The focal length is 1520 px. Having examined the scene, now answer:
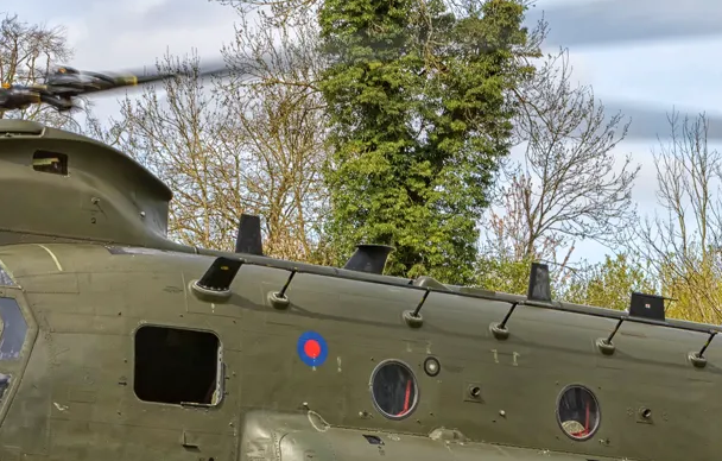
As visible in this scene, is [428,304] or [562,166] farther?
[562,166]

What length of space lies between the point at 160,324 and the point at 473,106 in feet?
71.3

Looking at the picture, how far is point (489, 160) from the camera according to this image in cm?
3637

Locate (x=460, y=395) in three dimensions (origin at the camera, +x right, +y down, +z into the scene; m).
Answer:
(1.10, 1.82, 16.71)

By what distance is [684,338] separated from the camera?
61.0 feet

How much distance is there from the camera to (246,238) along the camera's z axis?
17260mm

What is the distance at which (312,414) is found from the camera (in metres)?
15.9

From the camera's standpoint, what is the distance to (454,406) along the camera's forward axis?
1665 centimetres

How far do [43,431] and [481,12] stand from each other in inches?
1004

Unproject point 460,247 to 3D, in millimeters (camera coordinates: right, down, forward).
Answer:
(2316, 402, 35329)

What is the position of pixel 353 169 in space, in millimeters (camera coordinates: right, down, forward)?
(-171, -1408, 35025)

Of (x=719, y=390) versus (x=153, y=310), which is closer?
(x=153, y=310)

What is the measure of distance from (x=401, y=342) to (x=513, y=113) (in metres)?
21.8

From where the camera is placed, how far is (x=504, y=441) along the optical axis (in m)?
16.8

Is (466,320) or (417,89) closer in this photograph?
(466,320)

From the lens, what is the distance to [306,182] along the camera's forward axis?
39414 millimetres

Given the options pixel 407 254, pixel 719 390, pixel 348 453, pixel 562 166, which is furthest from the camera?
pixel 562 166

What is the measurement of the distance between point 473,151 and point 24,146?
2071 centimetres

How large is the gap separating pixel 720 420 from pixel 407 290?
4.37 m

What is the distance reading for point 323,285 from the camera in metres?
16.5

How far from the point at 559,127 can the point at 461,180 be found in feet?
25.6

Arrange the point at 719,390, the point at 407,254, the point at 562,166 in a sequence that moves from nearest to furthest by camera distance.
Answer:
the point at 719,390, the point at 407,254, the point at 562,166

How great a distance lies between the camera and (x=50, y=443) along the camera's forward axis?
48.1ft
